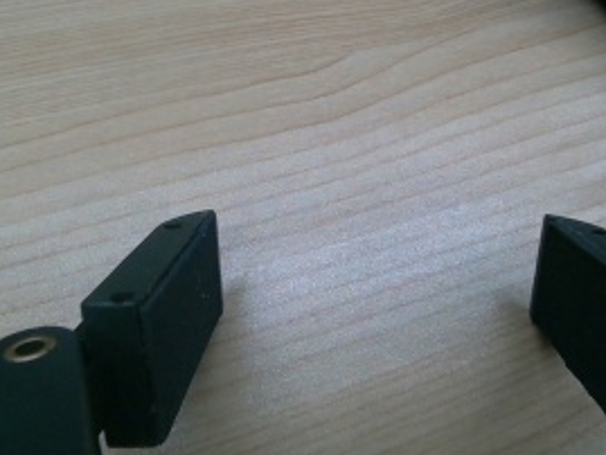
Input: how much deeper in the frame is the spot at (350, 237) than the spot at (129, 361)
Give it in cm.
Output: 5.1
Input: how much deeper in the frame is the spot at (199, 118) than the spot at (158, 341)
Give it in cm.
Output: 6.7
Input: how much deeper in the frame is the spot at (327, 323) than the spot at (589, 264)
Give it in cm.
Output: 3.6
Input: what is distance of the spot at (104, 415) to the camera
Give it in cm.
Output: 7.0
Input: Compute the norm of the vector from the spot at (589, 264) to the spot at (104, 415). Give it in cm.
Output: 7.5
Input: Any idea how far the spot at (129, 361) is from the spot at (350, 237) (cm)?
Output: 6.4
